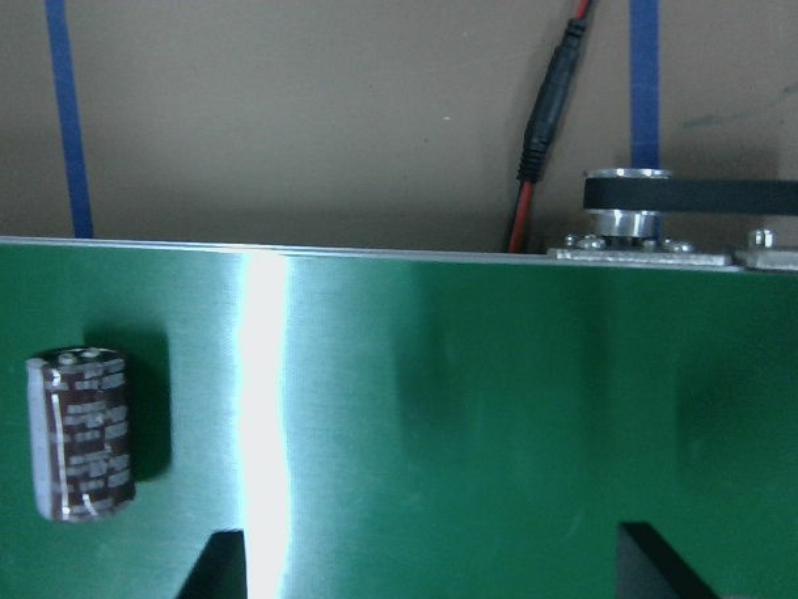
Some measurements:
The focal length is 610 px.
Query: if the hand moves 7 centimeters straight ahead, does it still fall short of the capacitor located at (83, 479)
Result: no
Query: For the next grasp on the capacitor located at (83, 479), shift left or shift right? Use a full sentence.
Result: To bring the tool in line with the capacitor located at (83, 479), nudge it left.
